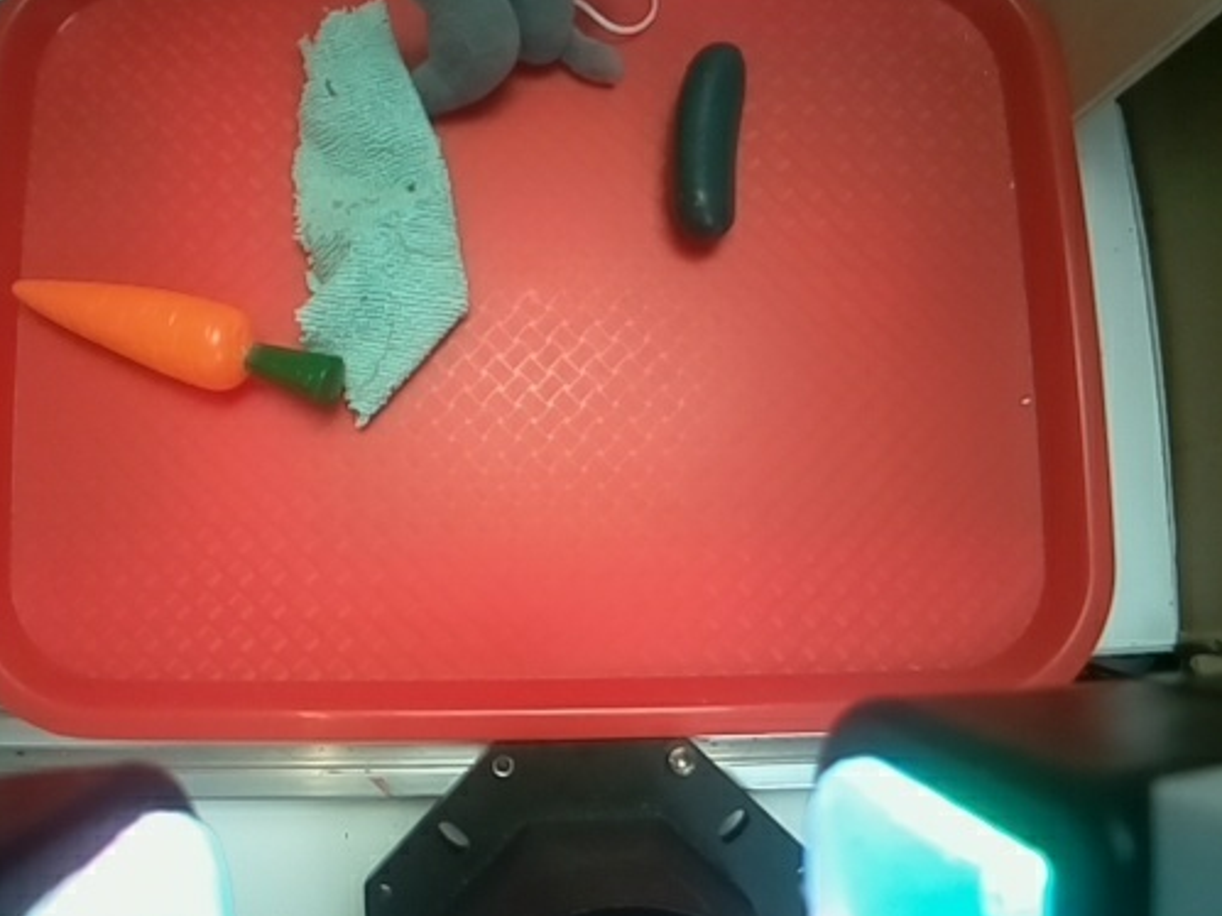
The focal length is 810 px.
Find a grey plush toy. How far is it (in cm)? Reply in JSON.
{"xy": [493, 20], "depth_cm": 25.8}
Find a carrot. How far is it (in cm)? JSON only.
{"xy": [150, 331], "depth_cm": 26.2}
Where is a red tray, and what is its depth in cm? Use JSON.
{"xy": [640, 547], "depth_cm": 28.6}
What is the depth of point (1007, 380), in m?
0.292
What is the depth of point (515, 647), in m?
0.283
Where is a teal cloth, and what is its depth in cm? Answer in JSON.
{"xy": [375, 204], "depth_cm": 27.0}
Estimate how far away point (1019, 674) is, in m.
0.278
